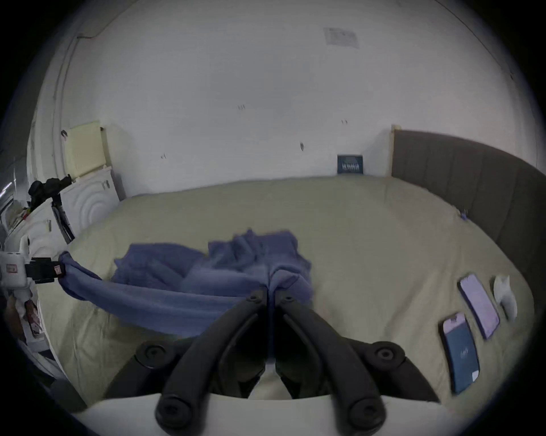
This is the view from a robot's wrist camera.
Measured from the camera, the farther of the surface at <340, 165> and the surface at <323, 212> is the surface at <340, 165>.
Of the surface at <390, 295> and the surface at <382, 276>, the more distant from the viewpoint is the surface at <382, 276>.
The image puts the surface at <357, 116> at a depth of 77.2 cm.
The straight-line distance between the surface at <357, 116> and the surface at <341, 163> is 33.0 cm.
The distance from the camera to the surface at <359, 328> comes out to 17.2 cm.
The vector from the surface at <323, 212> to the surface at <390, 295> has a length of 32.0 cm.
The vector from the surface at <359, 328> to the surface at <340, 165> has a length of 94.8 cm.
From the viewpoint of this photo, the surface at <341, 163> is 92.1 cm away.
